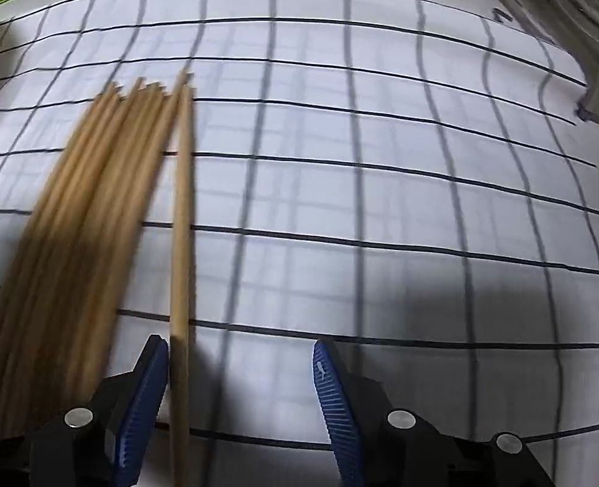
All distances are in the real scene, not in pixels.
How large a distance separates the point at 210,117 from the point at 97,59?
0.354 ft

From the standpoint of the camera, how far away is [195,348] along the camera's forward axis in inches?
4.93

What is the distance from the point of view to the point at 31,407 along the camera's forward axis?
0.10 m

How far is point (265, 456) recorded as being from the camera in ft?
0.36

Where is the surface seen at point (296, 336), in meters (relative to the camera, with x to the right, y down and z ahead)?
(-0.001, 0.033, 0.131)

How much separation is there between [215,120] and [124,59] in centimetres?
9.3

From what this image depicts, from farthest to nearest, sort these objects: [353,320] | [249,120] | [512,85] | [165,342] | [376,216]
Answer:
[512,85] → [249,120] → [376,216] → [353,320] → [165,342]

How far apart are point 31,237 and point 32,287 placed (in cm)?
2.5

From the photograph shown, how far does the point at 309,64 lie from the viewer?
0.673ft

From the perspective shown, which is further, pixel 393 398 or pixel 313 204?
pixel 313 204

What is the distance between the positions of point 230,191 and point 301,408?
0.302 ft

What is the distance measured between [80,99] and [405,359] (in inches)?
8.50

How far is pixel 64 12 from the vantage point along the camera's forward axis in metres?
0.21

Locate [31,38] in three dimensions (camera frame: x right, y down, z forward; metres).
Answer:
(-0.205, -0.171, 0.209)

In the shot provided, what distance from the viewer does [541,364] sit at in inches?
5.12

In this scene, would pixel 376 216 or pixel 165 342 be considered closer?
pixel 165 342

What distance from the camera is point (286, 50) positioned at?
21.0 cm

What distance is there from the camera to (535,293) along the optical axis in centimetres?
14.5

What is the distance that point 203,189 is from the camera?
157 mm

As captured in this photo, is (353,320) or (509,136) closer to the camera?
(353,320)

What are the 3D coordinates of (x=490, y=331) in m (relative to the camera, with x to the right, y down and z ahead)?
(0.079, 0.034, 0.136)

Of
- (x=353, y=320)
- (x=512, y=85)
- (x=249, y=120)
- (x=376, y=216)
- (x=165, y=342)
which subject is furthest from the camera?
(x=512, y=85)
